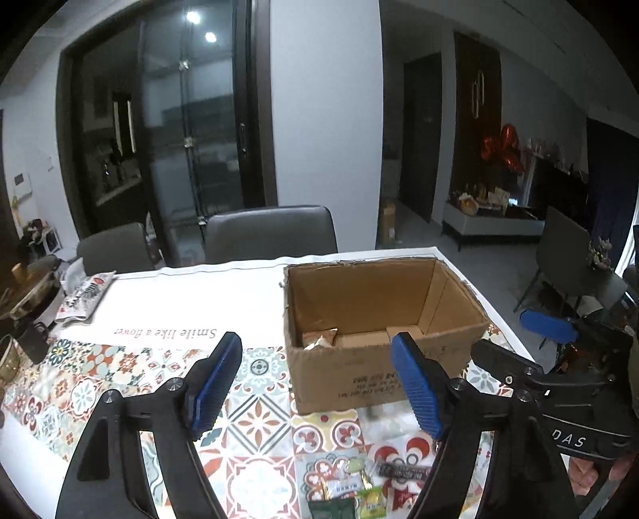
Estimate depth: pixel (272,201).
1327 millimeters
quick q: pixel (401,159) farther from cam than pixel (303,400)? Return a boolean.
True
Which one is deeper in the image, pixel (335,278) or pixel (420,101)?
Pixel (420,101)
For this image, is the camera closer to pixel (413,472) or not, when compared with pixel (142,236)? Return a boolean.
True
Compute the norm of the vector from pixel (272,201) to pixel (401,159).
2619 millimeters
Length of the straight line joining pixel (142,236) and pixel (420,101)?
3197 millimeters
